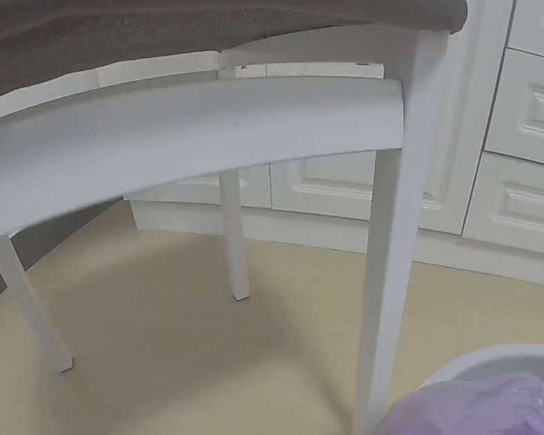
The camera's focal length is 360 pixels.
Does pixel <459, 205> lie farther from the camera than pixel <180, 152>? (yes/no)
Yes

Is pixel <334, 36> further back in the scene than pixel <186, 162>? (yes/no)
Yes

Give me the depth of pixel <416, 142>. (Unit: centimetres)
20.7

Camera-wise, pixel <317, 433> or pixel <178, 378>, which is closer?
pixel <317, 433>

